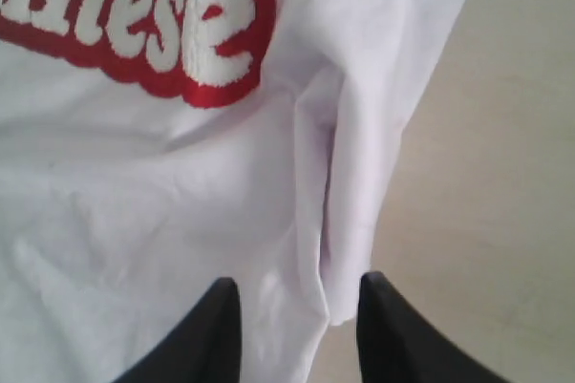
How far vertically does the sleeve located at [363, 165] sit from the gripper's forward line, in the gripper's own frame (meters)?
up by 0.008
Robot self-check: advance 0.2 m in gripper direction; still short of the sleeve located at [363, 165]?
no
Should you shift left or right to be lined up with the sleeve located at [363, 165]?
right
